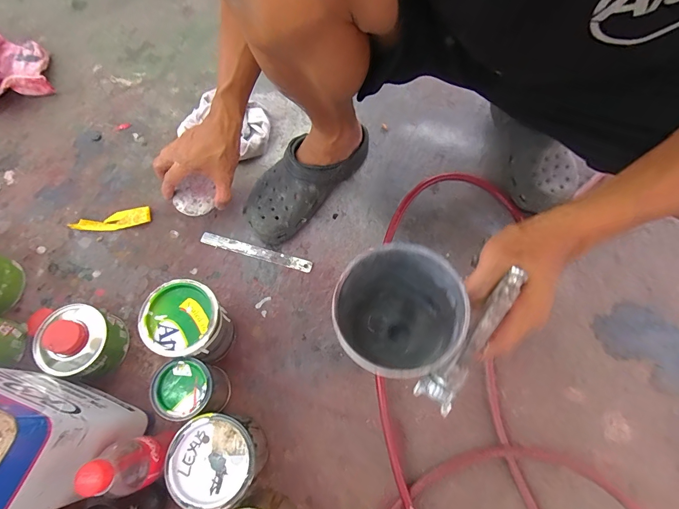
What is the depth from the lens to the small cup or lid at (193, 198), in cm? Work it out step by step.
Edges: (173, 195), (214, 195)
Physical size across the line of sight ≈ 6.9 cm
Size in pixels = 214 − 173 = 41 px
Focal length ≈ 360 px
Distance = focal length × physical size / size in pixels = 360 × 6.9 / 41 = 60.6 cm
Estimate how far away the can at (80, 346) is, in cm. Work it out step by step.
Edges: (31, 343), (130, 342)
Physical size across the line of sight ≈ 14.1 cm
Size in pixels = √((130 − 31)² + (343 − 342)²) = 99 px
Distance = focal length × physical size / size in pixels = 360 × 14.1 / 99 = 51.3 cm
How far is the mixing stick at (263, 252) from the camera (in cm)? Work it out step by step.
Edges: (201, 236), (312, 268)
Physical size across the line of sight ≈ 19.5 cm
Size in pixels = √((312 − 201)² + (268 − 236)²) = 116 px
Distance = focal length × physical size / size in pixels = 360 × 19.5 / 116 = 60.5 cm
